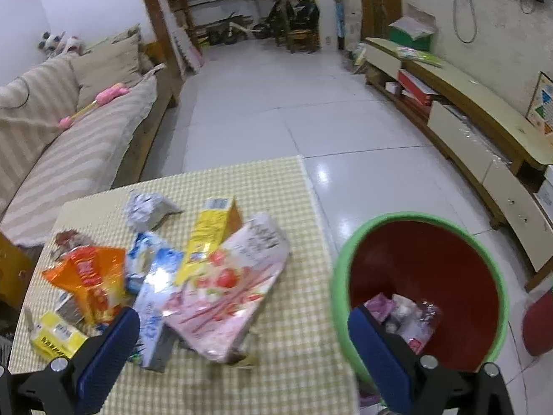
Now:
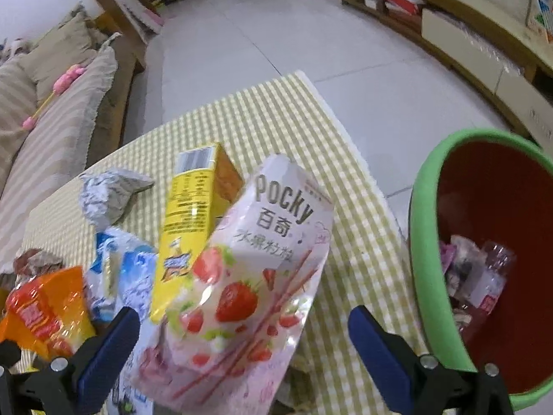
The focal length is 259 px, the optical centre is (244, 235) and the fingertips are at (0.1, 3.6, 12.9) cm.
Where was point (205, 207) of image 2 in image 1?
[220, 230]
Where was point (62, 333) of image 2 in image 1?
[102, 286]
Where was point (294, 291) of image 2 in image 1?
[258, 283]
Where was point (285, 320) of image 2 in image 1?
[250, 296]
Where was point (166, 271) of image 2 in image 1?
[190, 259]
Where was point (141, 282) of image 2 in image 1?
[169, 266]
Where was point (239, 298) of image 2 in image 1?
[229, 276]
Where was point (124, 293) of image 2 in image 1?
[154, 271]
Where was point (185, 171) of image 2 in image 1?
[212, 209]
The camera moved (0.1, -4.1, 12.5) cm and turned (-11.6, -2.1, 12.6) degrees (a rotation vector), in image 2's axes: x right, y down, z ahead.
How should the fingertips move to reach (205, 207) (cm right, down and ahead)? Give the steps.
Match in image 1: (220, 230)
Lens distortion: small
Corrected for the turn = (220, 230) rotated by (11.6, 2.1, -12.6) degrees = (223, 182)
Parallax in y = 182 - 207 = -25 px
Pixels from centre = 182 - 235 = -53 px
Depth = (focal length * move down - pixels from centre * move ahead) / parallax = (259 * (-4.1) - (-53) * 12.5) / (-25) = (-1061.9 - (-662.5)) / (-25) = -399.4 / (-25) = 16.0 cm
Right of the camera = (x - centre x) * depth / focal length = (205 - 244) * 16.0 / 259 = -2.4 cm
Down from the camera = (y - centre y) * depth / focal length = (207 - 235) * 16.0 / 259 = -1.7 cm
Offset = (right, down, depth) - fingertips = (-2.4, -1.7, 16.0) - (0.1, 3.6, 12.9) = (-2.5, -5.3, 3.1) cm
If I closed now, would that point be between the fingertips? no
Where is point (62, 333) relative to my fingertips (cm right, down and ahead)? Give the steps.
Match in image 1: (102, 286)
Lens distortion: too large to triangulate
Estimated depth: about 15.8 cm
Right of the camera: about -14.5 cm
Down from the camera: about 7.8 cm
Offset = (right, down, depth) - fingertips = (-14.5, 7.8, 15.8) - (0.1, 3.6, 12.9) = (-14.6, 4.2, 2.9) cm
If I closed now, would that point be between the fingertips? no
